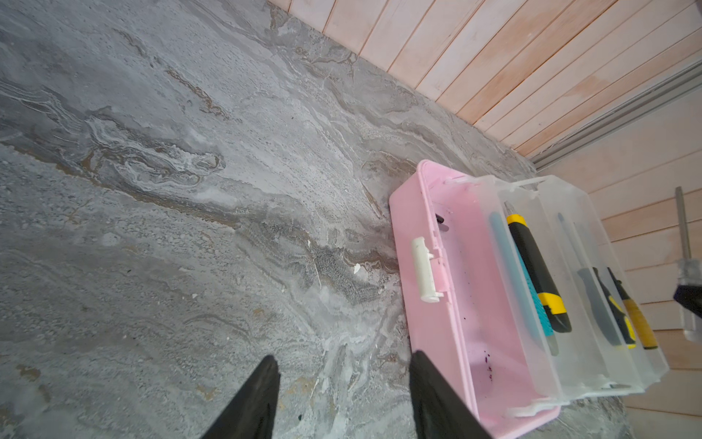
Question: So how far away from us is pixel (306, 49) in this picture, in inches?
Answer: 14.9 in.

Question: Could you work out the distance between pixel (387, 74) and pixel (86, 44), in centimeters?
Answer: 42.2 cm.

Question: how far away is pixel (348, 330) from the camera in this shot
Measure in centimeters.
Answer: 25.2 cm.

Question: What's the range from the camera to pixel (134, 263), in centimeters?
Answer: 18.6 cm.

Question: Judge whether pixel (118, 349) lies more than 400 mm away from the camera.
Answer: No.

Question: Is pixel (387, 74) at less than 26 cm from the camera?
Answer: No.

